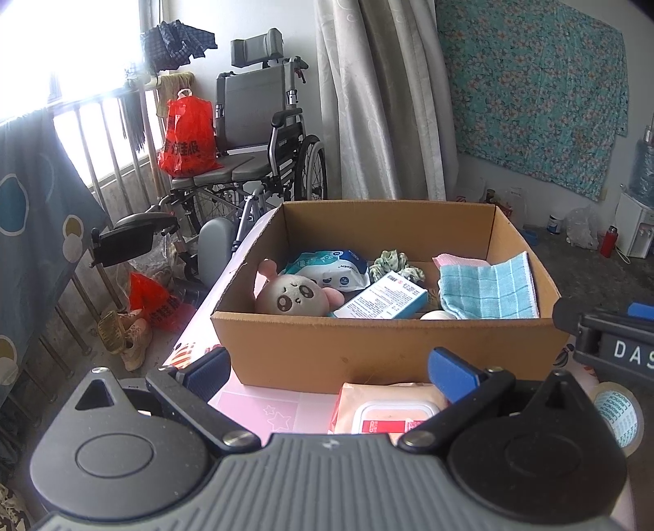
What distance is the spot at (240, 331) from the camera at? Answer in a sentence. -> The camera depth at the spot at (240, 331) is 30.2 cm.
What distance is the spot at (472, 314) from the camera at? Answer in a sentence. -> The camera depth at the spot at (472, 314) is 37.2 cm.
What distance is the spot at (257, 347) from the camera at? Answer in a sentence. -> The camera depth at the spot at (257, 347) is 31.3 cm.
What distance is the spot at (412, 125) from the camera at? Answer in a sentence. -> The camera depth at the spot at (412, 125) is 90.1 cm.
